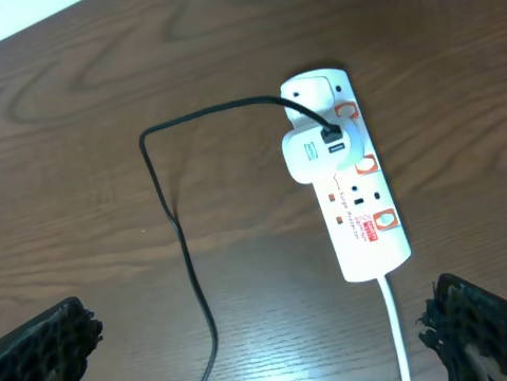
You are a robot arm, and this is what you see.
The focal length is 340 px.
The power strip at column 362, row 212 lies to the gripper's right.
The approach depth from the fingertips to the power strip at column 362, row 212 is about 20.7 centimetres.
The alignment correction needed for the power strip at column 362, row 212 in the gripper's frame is 10.5 centimetres to the right and 7.9 centimetres down.
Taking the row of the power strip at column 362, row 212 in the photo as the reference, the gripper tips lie below it.
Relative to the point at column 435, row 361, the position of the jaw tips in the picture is higher.
